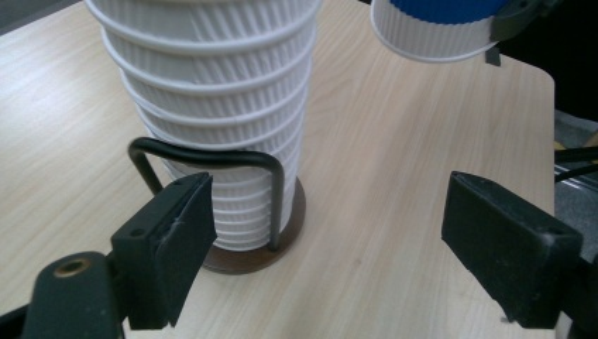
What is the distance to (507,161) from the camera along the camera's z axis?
0.321m

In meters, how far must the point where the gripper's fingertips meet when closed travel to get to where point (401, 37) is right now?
0.103

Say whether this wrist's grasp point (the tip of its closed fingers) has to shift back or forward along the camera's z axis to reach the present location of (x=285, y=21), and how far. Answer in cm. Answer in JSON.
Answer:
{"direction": "back", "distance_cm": 1.9}

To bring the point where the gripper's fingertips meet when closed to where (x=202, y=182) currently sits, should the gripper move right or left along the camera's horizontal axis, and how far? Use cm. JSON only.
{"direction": "left", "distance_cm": 3.9}

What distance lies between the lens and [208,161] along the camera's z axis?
12.2cm

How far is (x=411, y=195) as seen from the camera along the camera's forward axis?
0.919 feet

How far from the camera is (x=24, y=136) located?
0.266 meters

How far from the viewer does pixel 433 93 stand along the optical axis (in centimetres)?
37.1

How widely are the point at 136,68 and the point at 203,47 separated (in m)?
0.028

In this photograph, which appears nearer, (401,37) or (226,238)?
(401,37)

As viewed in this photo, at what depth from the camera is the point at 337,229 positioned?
0.824 feet

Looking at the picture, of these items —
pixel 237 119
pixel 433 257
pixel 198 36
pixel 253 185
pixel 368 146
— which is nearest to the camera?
pixel 198 36

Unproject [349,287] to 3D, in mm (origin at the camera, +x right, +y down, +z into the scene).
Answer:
(38, 88, 225)

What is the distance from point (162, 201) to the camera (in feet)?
0.256

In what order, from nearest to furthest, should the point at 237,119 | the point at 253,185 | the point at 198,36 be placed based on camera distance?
the point at 198,36
the point at 237,119
the point at 253,185

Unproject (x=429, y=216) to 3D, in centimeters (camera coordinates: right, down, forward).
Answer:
(11.6, 4.2, 26.9)

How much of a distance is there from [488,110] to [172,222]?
402 mm

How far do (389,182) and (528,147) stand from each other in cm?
18.3

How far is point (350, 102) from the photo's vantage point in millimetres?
343

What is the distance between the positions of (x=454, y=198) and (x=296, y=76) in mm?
70

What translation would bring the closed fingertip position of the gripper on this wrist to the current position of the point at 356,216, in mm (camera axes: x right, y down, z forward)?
(39, 34, 148)

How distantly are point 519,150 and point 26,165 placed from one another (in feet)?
1.565

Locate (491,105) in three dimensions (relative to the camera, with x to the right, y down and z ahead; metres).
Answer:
(0.239, -0.078, 0.374)

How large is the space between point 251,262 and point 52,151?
0.657 feet

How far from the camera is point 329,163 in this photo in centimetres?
29.0

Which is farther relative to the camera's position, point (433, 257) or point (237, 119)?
point (433, 257)

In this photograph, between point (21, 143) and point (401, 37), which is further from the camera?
point (21, 143)
